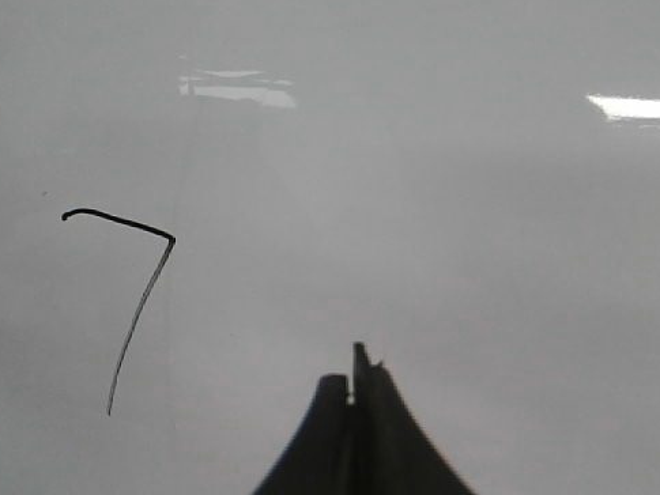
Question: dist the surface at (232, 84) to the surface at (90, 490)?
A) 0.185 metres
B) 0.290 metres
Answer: B)

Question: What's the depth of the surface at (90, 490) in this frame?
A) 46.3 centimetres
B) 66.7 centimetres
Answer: A)

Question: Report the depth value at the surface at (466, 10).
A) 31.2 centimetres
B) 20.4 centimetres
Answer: A)

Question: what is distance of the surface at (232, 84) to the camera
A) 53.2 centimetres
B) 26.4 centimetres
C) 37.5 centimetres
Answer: C)

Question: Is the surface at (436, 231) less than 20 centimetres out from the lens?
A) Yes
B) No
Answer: B)

